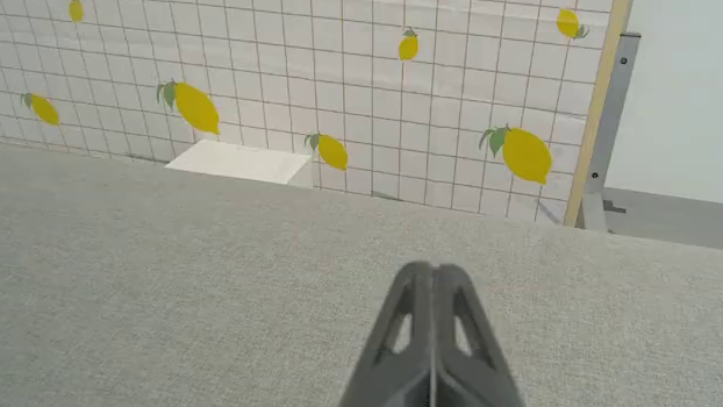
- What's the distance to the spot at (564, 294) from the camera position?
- Close to 35.8 centimeters.
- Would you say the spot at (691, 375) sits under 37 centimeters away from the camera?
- Yes.
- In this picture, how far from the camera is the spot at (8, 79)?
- Roughly 115.1 centimeters from the viewpoint.
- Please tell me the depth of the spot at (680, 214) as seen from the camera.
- The spot at (680, 214) sits about 105.3 centimeters away.
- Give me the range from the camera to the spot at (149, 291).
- I'd say 35.6 centimeters.
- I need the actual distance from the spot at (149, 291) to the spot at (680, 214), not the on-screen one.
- Estimated: 101.7 centimeters.
